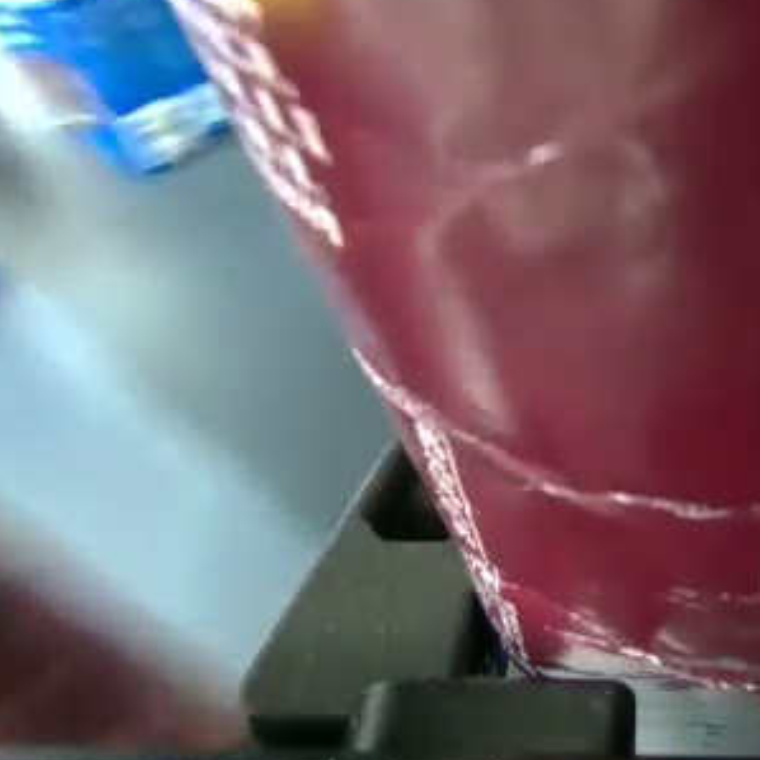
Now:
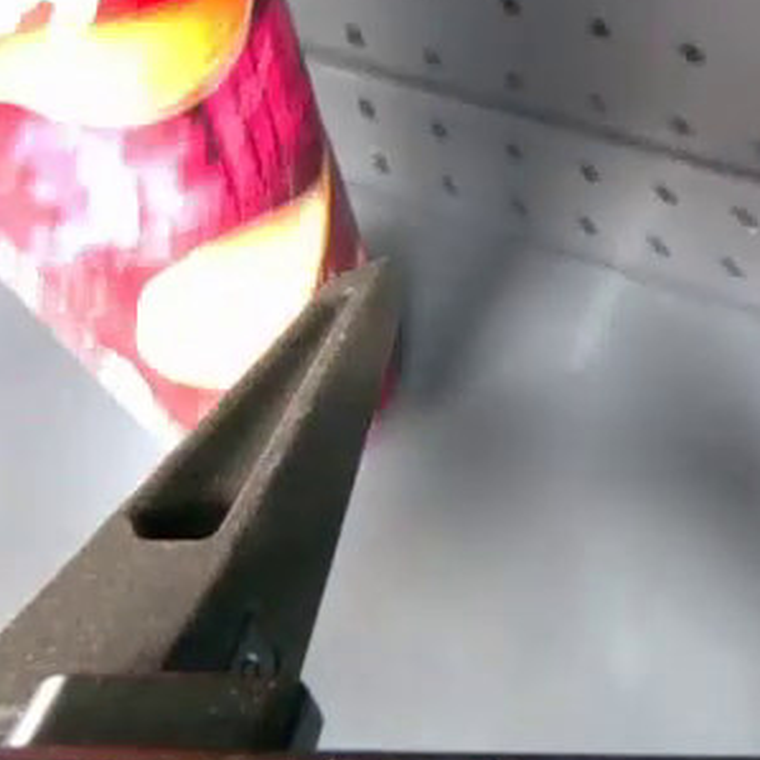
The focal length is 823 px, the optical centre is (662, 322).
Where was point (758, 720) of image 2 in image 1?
out of view
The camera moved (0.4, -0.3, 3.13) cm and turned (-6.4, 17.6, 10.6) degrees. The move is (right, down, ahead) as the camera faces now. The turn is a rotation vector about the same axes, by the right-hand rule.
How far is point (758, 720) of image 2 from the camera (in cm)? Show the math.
Same point in image 1: out of view, so can't triangulate
Estimated depth ≈ 20.0 cm
